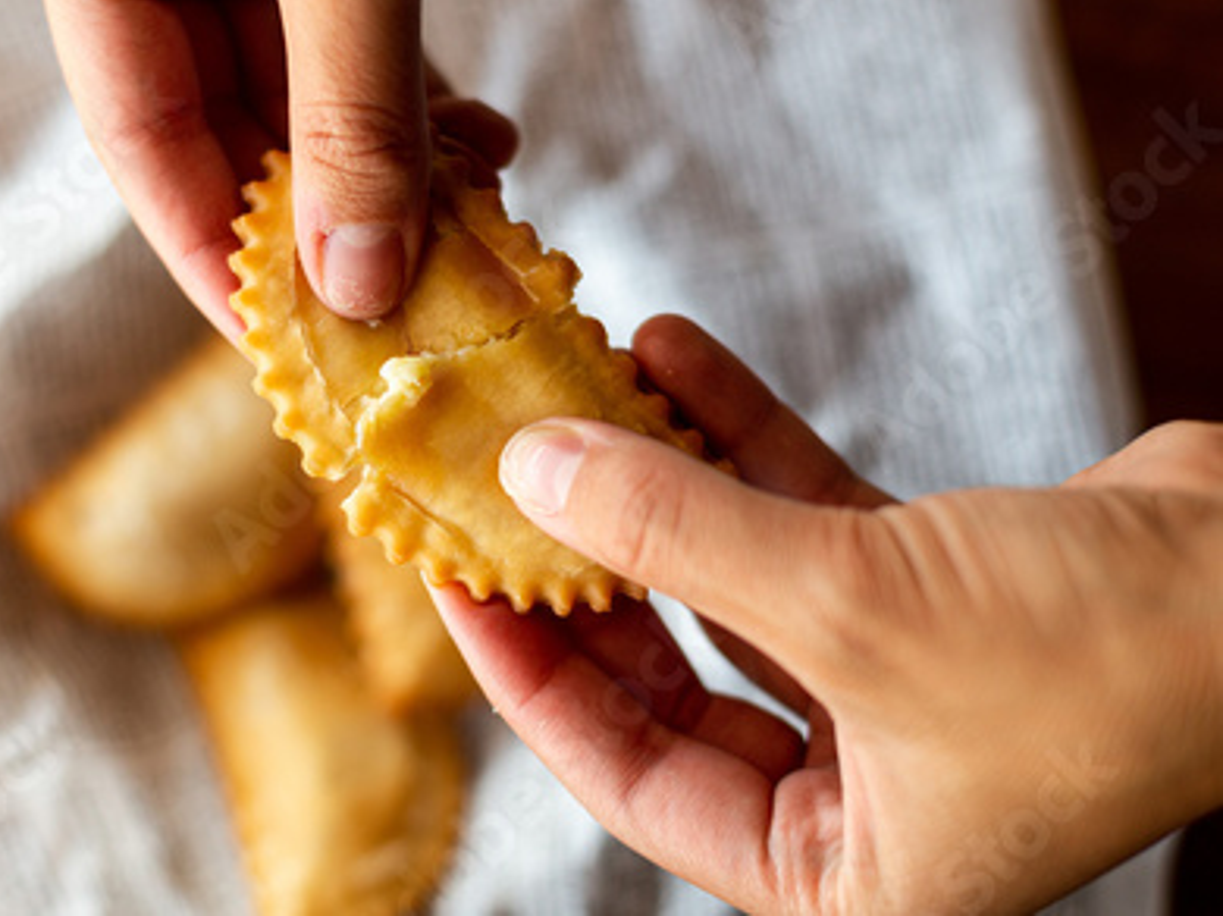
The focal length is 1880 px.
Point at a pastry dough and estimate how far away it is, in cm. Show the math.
Pixel: (440, 387)
Edges: (264, 180), (635, 594)
Apparent size = √((635 - 264)² + (594 - 180)²) = 556 px
Physical size ≈ 8.8 cm
Depth = focal length · physical size / apparent size = 1880 · 8.8 / 556 = 29.8 cm
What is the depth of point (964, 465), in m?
0.413
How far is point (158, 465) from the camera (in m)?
0.404
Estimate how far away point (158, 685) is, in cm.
43.0
